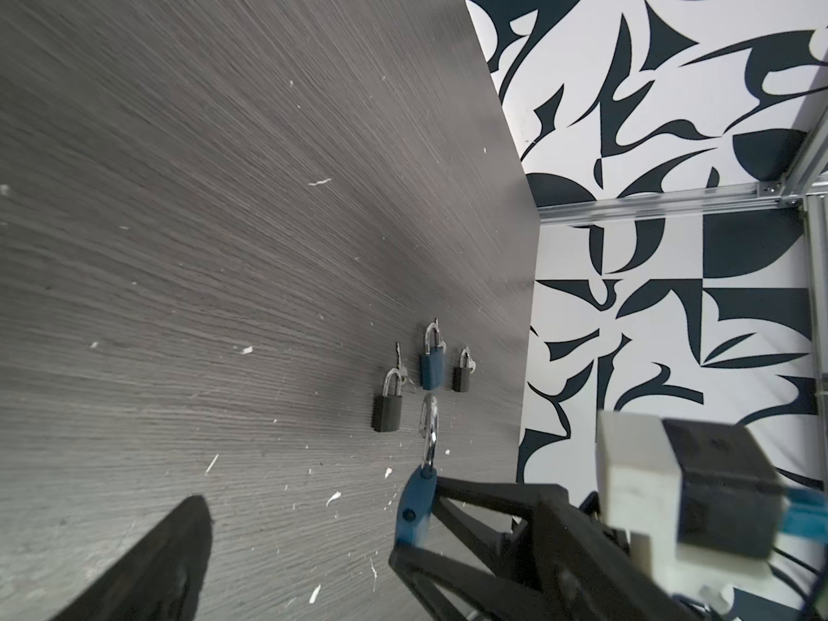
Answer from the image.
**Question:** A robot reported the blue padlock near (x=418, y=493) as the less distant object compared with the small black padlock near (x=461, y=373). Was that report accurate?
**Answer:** Yes.

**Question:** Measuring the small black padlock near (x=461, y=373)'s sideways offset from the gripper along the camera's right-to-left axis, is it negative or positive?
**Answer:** Negative.

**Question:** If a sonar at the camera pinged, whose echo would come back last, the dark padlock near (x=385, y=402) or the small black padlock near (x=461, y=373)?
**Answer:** The small black padlock.

